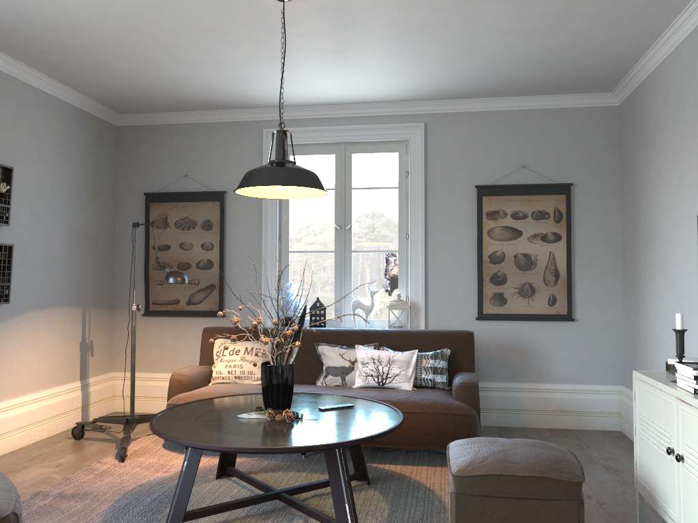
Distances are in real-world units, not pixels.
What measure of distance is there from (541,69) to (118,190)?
3837 mm

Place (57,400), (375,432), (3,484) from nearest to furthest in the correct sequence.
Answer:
(3,484) → (375,432) → (57,400)

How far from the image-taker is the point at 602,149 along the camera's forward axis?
197 inches

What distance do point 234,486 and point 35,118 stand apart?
310cm

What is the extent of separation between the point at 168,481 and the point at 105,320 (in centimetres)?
237

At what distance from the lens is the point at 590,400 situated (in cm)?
489

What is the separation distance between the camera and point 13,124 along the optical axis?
14.1ft

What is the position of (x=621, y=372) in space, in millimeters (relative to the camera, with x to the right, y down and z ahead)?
(2212, 929, 4897)

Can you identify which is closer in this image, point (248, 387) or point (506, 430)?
point (248, 387)

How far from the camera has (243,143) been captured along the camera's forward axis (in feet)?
18.0

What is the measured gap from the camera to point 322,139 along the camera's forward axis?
5351 millimetres

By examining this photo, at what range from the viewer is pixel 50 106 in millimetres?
4724

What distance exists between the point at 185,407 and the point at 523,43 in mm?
3070

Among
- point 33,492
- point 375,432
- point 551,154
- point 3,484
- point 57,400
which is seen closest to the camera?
point 3,484

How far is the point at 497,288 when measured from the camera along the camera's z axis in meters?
5.04

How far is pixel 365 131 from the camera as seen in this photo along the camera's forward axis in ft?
17.4

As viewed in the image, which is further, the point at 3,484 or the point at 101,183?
the point at 101,183

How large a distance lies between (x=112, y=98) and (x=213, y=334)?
2.18 m

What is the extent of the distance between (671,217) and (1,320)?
453cm

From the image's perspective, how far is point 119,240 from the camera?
18.5ft

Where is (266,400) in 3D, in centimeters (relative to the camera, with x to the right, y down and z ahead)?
(-43, 75, 315)

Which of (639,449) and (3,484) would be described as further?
(639,449)

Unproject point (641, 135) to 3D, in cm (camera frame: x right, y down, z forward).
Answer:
(215, -90, 445)
